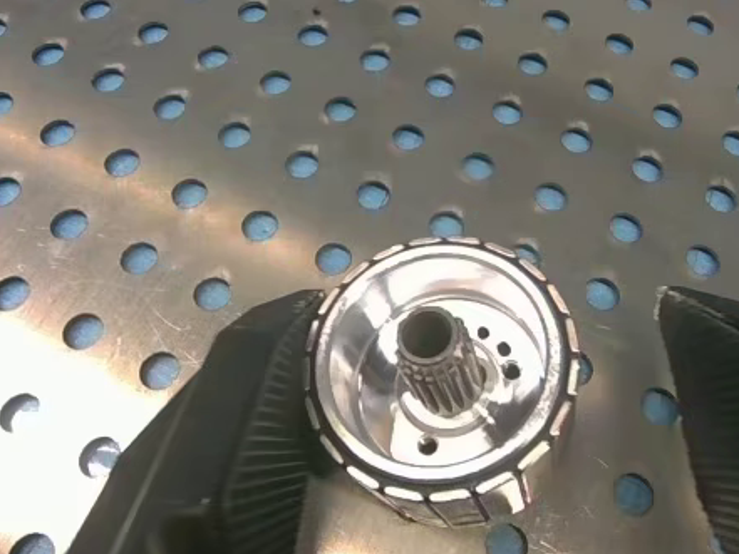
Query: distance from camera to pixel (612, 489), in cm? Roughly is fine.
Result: 11 cm.
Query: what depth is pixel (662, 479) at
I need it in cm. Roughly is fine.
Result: 11 cm.
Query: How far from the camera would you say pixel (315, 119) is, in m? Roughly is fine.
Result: 0.14 m.
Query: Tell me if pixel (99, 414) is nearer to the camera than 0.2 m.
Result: Yep.
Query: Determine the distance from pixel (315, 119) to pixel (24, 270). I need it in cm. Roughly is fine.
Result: 6 cm.
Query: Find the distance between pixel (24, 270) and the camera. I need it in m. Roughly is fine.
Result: 0.13 m.
